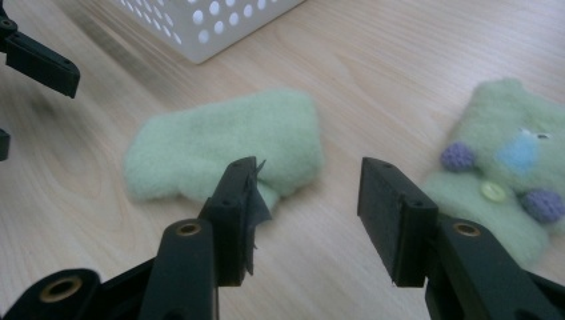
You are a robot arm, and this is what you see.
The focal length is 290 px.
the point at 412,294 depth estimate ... 13.5 cm
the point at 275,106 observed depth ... 17.5 cm
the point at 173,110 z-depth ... 21.0 cm
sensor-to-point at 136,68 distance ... 23.9 cm
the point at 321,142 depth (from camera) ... 18.7 cm
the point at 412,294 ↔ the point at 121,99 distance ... 23.0 cm
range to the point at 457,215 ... 13.9 cm
